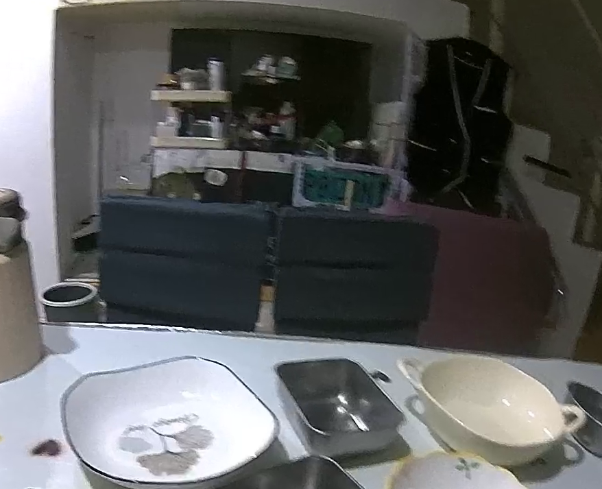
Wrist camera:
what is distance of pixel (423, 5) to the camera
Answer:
74.4 in.
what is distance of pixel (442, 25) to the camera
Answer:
75.5 in.
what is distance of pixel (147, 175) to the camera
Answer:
97.0 in.
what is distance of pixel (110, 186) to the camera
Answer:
95.8 in.
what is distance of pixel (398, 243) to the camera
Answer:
44.2 in.
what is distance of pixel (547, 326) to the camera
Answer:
91.7 in.
